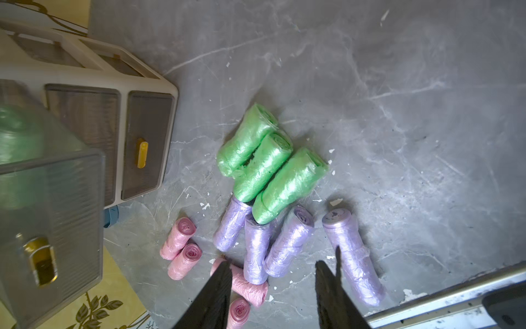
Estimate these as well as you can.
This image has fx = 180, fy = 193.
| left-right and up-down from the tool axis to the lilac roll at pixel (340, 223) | right 3.1 inches, down 2.3 inches |
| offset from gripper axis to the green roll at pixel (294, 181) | right 1.1 inches, down 0.9 inches |
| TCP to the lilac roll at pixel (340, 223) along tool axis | 3.7 inches |
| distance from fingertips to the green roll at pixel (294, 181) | 4.9 inches |
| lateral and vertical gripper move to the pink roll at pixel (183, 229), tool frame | left 6.6 inches, down 6.9 inches |
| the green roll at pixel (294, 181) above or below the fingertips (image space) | above |
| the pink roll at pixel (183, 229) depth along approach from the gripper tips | 8.1 inches |
